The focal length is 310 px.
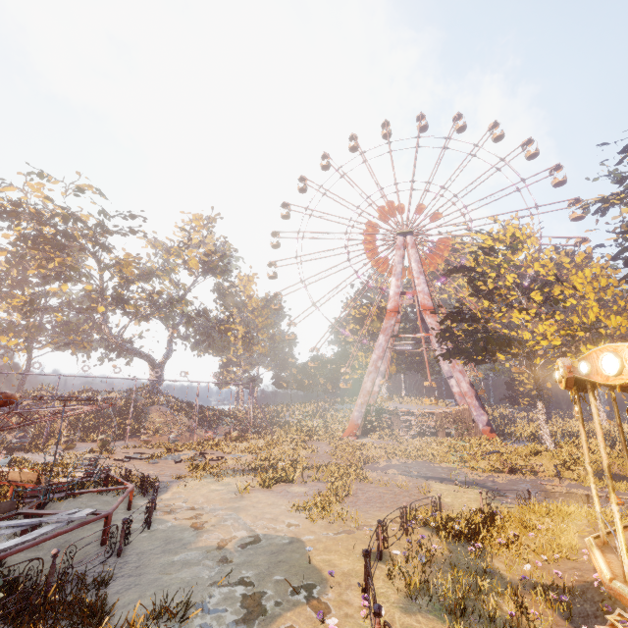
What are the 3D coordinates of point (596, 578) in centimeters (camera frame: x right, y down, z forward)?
(718, 673, 800)

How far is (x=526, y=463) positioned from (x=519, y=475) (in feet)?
4.93

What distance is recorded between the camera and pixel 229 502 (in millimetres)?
13188

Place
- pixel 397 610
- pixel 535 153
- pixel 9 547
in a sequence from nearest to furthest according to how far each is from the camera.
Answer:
pixel 397 610, pixel 9 547, pixel 535 153

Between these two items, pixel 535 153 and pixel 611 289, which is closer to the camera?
pixel 611 289

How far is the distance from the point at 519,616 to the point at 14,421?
47.7 m

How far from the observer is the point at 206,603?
22.1 feet

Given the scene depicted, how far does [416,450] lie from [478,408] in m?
9.66

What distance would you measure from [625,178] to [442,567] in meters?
39.7

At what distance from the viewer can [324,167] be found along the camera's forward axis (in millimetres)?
53500

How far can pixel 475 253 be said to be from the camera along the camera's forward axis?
26922 millimetres

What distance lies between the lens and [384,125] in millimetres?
52469

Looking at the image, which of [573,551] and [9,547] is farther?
[573,551]

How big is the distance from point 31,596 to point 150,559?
2.67 metres

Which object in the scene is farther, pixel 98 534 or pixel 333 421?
pixel 333 421

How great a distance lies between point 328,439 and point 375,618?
94.3ft

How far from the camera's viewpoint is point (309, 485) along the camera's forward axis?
15867mm

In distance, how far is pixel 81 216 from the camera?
3262cm

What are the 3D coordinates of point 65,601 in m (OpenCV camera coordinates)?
(-5.16, 5.96, 6.52)

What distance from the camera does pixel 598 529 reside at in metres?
9.72

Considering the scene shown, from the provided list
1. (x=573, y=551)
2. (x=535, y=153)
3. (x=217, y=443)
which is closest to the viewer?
(x=573, y=551)

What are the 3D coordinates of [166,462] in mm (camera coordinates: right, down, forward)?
(-10281, 10349, 21859)

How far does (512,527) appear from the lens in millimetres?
10844
